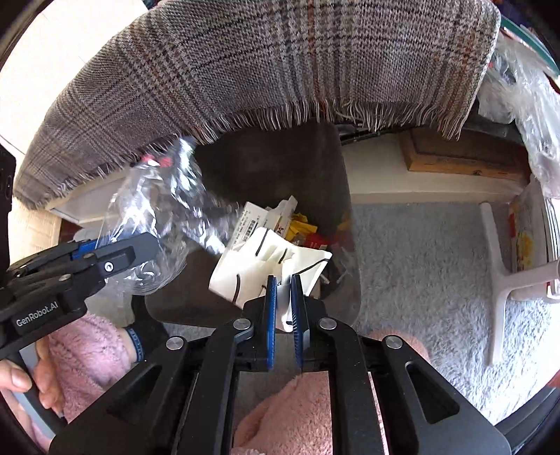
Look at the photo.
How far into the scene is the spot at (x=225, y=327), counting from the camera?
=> 7.5 centimetres
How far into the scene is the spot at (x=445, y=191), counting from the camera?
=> 32.1 centimetres
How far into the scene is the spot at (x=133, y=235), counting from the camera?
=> 11.0 centimetres
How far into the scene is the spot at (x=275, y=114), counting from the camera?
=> 17.4 centimetres
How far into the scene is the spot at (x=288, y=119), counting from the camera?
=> 17.8 centimetres
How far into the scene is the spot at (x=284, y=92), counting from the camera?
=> 14.8 centimetres
